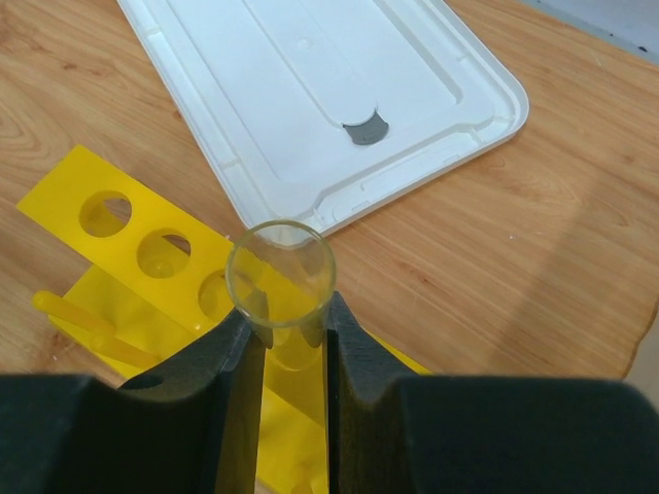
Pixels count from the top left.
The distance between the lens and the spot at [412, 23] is 34.5 centimeters.
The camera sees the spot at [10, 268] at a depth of 26.1 centimeters.
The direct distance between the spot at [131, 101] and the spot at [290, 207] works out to 14.5 centimeters.
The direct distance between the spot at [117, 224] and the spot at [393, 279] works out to 15.9 centimeters.
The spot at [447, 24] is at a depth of 34.1 centimeters.
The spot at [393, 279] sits 27.4 centimeters from the camera.
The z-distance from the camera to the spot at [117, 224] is 19.3 centimeters.
